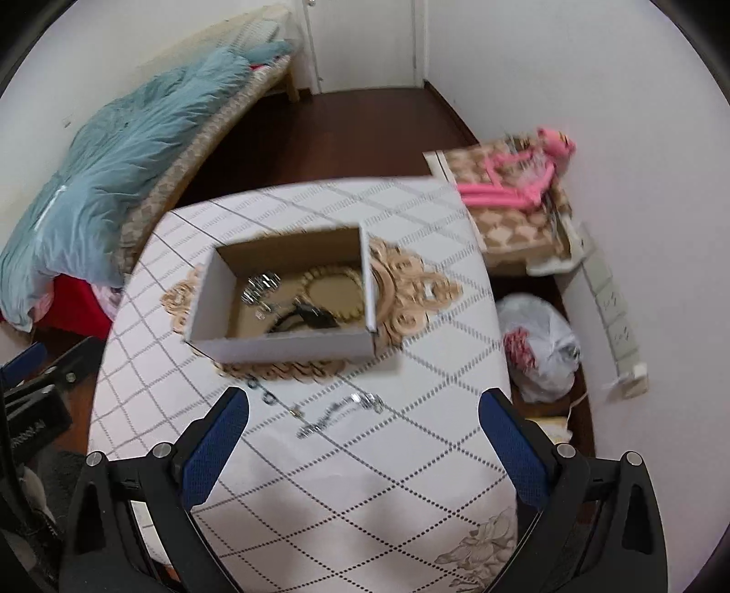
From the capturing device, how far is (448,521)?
0.642 feet

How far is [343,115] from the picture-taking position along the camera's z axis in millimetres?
1513

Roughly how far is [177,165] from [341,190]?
572mm

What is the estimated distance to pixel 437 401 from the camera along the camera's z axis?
0.838 ft

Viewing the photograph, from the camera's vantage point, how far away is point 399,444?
239 millimetres

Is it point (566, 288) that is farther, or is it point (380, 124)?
point (380, 124)

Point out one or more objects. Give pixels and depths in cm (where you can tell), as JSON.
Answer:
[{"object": "silver chain", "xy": [259, 288]}, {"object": "pink plush toy", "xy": [525, 178], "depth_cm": 62.5}, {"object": "white plastic bag", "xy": [543, 347], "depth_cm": 52.4}, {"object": "patterned table", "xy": [365, 479], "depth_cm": 22.4}, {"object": "black band", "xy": [310, 317]}, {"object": "open cardboard box", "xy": [283, 349], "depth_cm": 25.0}]

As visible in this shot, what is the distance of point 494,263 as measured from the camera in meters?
0.633

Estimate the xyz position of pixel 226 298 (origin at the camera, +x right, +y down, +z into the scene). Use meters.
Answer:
(-0.164, -0.014, 0.310)

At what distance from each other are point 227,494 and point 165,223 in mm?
491

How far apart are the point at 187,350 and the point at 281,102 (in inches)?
93.53

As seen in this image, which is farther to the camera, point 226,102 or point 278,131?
point 278,131

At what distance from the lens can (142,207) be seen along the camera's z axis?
0.499 m

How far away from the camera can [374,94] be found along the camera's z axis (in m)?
1.715

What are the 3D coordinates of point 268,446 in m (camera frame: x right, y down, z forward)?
(-0.093, 0.135, 0.244)

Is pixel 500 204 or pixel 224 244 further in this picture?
pixel 500 204

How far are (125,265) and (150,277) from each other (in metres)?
0.209

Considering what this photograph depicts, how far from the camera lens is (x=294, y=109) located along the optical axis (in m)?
1.657
